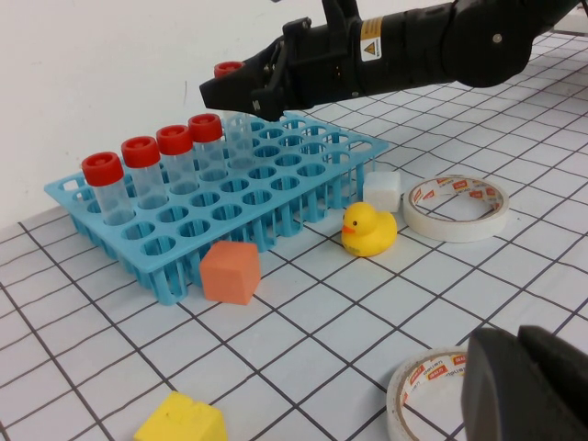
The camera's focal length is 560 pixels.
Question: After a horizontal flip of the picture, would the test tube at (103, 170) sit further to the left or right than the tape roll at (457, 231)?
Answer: right

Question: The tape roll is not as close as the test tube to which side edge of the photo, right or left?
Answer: left

